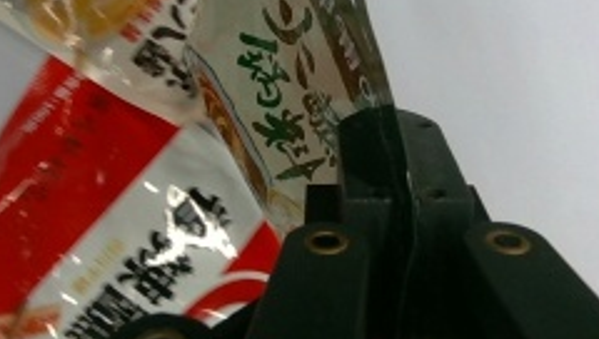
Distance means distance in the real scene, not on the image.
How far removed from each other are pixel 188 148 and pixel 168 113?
0.02m

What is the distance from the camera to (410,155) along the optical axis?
0.09 m

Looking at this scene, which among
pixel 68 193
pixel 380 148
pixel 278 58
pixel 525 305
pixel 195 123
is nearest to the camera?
pixel 525 305

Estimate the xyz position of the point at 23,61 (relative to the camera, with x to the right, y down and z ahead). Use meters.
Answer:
(-0.126, -0.050, 0.252)

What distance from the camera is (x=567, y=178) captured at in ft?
1.06

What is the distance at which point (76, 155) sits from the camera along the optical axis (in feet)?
0.78

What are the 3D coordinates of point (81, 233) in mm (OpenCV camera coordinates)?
(-91, 26, 236)

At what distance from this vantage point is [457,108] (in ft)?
1.01

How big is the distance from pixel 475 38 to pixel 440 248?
10.68 inches

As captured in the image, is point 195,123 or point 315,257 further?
point 195,123

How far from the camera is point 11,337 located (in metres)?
0.23

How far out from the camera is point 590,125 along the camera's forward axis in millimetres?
332

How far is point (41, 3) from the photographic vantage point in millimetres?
236

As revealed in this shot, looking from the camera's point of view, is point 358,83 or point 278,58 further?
point 278,58

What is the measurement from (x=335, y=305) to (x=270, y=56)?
0.278 feet

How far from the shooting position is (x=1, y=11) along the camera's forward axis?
0.23 meters

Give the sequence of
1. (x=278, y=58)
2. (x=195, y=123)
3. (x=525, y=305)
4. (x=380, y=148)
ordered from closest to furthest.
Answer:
1. (x=525, y=305)
2. (x=380, y=148)
3. (x=278, y=58)
4. (x=195, y=123)

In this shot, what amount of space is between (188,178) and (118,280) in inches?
2.07

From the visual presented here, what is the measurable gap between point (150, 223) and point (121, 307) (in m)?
0.04

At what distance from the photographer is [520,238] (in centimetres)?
6.9

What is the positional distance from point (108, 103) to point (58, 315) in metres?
0.09

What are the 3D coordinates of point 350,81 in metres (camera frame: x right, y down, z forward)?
(0.010, -0.017, 0.103)

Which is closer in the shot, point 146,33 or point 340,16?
point 340,16
